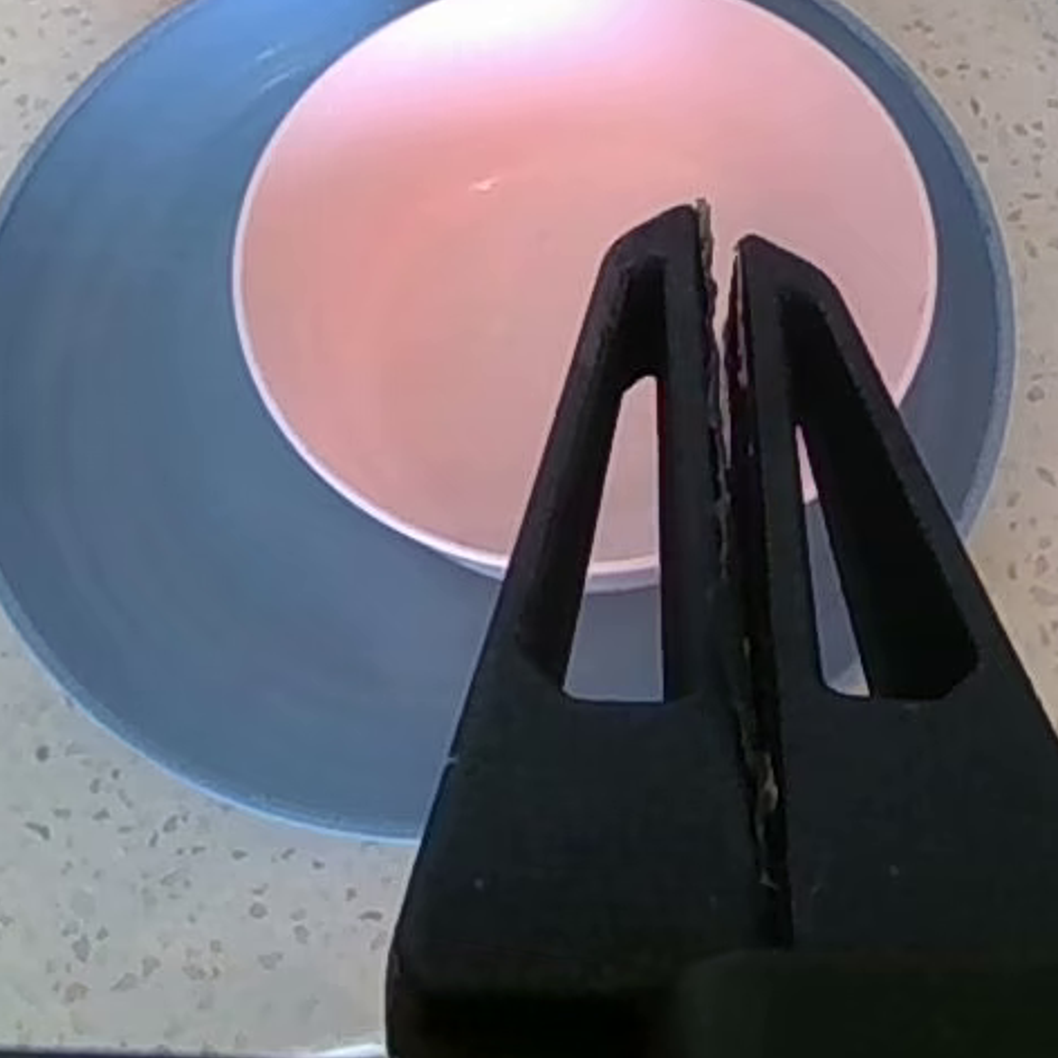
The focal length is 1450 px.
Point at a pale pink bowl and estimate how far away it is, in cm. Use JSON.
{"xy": [514, 178], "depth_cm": 29.2}
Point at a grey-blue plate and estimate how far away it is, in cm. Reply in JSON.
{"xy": [110, 514], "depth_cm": 26.8}
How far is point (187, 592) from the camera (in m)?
0.262
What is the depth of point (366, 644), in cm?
26.1
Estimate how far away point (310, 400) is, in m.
0.255
